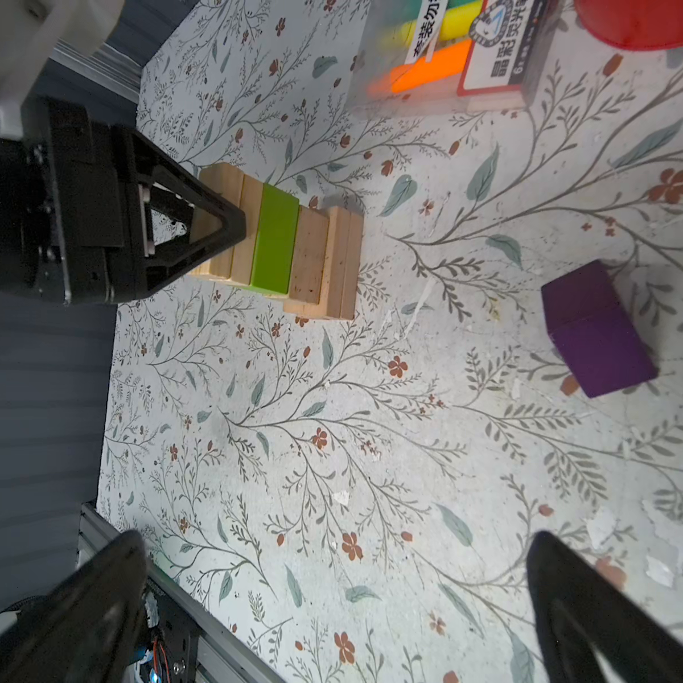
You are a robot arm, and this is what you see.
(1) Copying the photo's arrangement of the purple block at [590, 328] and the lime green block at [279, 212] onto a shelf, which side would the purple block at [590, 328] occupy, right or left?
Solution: right
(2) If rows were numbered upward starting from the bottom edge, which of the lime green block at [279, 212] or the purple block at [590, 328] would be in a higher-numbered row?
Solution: the lime green block
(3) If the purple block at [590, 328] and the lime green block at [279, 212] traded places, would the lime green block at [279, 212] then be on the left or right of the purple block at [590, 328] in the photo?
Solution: right
